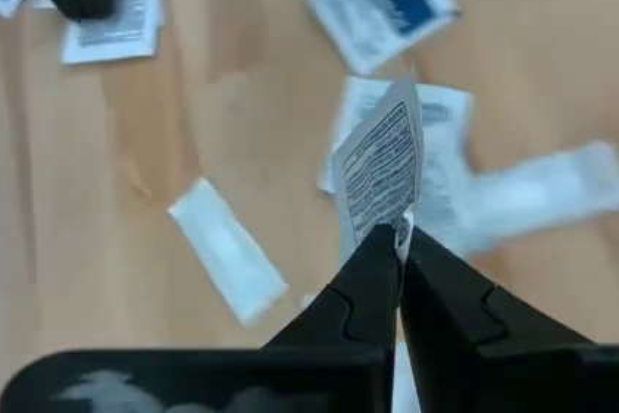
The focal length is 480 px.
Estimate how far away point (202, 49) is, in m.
0.222
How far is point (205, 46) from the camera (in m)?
0.222
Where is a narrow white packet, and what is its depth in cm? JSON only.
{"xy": [243, 274], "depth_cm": 19.0}
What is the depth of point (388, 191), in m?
0.112
